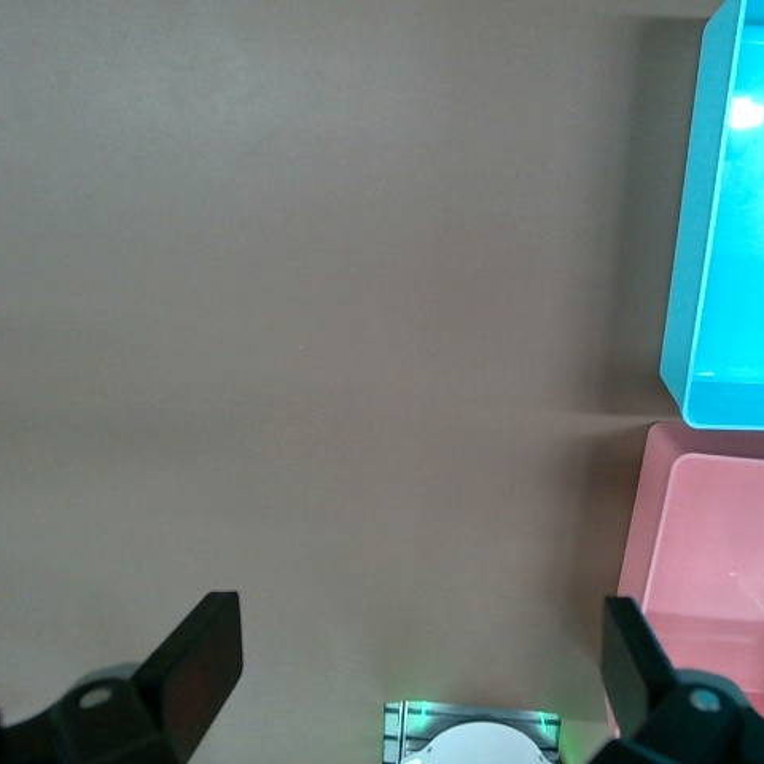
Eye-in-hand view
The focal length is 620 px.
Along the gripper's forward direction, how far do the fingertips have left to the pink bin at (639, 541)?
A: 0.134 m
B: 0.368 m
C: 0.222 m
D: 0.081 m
B: 0.368 m
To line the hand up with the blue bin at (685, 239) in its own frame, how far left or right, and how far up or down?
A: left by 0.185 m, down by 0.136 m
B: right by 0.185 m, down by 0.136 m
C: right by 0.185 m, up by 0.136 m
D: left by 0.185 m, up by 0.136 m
C: right by 0.185 m, up by 0.136 m
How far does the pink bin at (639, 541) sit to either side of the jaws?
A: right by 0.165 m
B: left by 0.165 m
A: right by 0.165 m
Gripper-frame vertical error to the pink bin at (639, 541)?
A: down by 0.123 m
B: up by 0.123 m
A: down by 0.123 m
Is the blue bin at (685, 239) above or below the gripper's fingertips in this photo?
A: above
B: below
A: above
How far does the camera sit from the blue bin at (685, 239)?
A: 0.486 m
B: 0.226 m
A: 0.486 m
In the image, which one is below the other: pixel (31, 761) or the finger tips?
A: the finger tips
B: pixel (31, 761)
B: pixel (31, 761)
